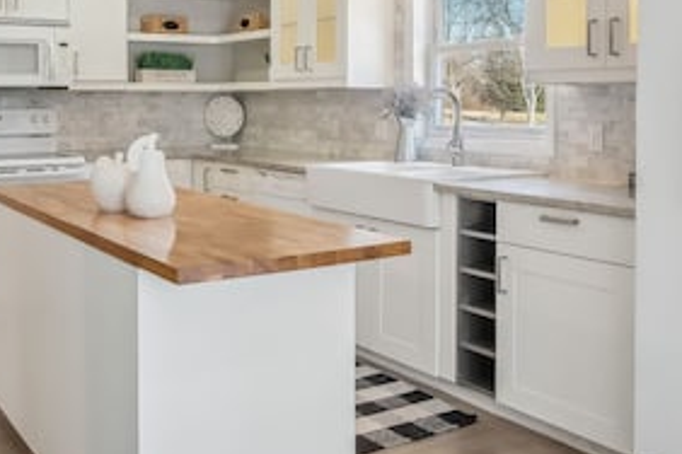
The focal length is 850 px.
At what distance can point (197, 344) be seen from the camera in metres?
2.08

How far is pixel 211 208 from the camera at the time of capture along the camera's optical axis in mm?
2756

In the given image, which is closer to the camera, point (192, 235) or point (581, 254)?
point (192, 235)

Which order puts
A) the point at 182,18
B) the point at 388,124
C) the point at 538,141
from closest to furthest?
the point at 538,141 < the point at 388,124 < the point at 182,18

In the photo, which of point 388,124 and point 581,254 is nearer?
point 581,254

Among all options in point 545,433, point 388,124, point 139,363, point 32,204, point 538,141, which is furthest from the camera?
point 388,124

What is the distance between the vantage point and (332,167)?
3998 mm

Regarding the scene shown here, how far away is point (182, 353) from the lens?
2060mm

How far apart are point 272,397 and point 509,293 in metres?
1.29

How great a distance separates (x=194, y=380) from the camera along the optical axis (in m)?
2.09

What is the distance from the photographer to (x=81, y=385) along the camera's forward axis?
2.38 m

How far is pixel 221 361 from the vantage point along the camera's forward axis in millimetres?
2123

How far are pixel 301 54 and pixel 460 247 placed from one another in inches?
68.4

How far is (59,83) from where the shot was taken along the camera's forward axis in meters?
4.98

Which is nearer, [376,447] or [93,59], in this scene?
[376,447]

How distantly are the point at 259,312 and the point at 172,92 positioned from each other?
3994 millimetres

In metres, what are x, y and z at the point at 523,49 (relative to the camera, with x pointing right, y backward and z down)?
(0.78, -3.64, -0.76)

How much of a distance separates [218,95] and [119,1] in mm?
1099

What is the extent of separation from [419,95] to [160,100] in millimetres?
2264

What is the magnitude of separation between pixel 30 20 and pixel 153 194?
293 cm

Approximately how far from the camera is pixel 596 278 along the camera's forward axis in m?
2.92

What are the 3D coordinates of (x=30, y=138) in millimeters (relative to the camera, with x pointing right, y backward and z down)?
(-1965, -5240, -555)

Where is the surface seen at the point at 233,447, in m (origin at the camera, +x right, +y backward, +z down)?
(-0.27, -2.17, 0.53)
